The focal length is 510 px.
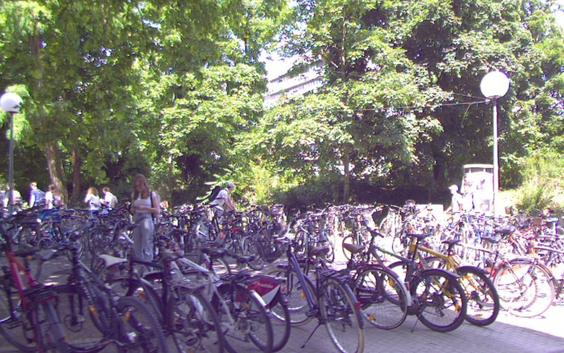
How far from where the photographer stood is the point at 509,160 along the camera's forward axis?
25.4m

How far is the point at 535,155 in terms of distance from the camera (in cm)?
2715

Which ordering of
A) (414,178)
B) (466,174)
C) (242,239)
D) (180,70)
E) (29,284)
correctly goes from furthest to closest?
(414,178), (466,174), (180,70), (242,239), (29,284)

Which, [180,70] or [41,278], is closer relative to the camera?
[41,278]

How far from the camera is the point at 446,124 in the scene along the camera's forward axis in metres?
21.9

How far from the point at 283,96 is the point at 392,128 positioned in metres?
4.33

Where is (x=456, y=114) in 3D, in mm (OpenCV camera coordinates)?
(8692, -2922, 25525)

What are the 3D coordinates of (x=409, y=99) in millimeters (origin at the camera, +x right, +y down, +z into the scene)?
(4948, -2824, 19855)

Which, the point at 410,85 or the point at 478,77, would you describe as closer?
the point at 478,77

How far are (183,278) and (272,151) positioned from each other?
13.7m

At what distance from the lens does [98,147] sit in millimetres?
10692

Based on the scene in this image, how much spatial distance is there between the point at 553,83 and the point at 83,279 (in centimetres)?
3230

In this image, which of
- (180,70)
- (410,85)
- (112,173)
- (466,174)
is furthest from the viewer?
(112,173)

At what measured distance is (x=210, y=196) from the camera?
15.1 meters

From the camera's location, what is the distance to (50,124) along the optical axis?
34.8ft

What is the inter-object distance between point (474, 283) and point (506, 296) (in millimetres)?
861

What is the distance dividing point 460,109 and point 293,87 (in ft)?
33.2

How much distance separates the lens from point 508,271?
6461 mm

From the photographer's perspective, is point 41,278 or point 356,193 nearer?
point 41,278

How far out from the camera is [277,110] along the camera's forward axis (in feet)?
62.1

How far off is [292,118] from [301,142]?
6.11 feet

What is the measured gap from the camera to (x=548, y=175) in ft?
84.2

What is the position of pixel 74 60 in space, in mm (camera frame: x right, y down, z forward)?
(-4418, -2365, 11088)
